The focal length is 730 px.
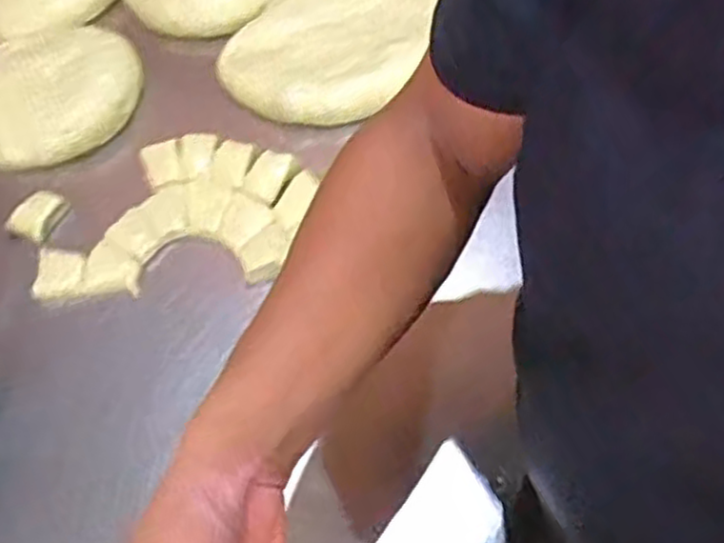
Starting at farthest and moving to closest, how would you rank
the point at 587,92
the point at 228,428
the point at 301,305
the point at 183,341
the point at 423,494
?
the point at 183,341
the point at 423,494
the point at 301,305
the point at 228,428
the point at 587,92

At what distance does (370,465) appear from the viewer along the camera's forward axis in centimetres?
56.3

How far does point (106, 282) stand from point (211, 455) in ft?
1.196

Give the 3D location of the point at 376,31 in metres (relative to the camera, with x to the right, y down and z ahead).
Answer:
(0.015, -0.251, 0.762)

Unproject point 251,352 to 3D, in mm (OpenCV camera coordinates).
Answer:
(-55, 41, 364)

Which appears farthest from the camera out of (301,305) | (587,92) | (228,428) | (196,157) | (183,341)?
(196,157)

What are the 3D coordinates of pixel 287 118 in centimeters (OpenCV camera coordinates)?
(-7.6, -15.5, 73.6)

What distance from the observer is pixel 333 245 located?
0.393 meters

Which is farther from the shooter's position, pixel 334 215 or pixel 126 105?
pixel 126 105

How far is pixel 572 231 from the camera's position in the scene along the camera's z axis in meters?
0.358

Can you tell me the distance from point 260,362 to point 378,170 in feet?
0.414

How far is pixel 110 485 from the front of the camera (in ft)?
1.814

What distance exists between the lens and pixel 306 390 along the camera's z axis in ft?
1.190

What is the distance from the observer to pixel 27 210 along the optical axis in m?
0.697

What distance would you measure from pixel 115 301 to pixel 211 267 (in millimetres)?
89

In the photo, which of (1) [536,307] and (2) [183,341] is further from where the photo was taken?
(2) [183,341]

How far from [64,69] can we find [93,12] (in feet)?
0.469

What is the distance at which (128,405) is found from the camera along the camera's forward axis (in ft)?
1.919

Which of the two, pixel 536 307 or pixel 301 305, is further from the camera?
pixel 536 307

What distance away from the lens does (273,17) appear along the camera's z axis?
2.697 feet

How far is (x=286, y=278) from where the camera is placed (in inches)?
15.42

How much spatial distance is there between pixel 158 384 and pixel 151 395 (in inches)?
0.43

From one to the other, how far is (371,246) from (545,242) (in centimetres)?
9.2
